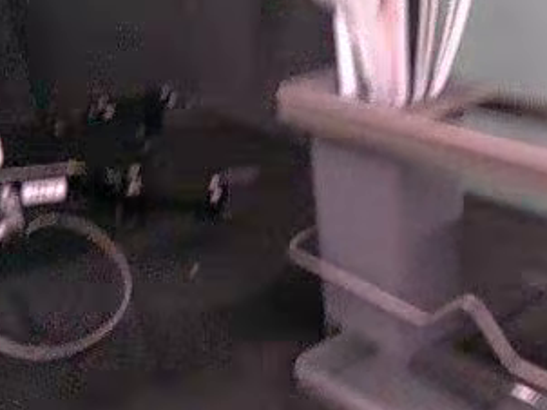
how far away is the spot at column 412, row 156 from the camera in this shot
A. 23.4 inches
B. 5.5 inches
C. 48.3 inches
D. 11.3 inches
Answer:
D
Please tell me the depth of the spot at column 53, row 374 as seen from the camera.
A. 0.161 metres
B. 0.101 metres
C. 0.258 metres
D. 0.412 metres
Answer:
D
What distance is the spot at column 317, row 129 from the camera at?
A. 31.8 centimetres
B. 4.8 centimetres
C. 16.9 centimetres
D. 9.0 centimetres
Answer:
A
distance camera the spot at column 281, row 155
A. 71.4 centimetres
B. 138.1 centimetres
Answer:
A
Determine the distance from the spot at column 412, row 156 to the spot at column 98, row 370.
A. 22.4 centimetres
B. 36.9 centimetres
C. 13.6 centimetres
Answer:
A
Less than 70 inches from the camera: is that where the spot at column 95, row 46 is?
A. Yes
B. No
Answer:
A
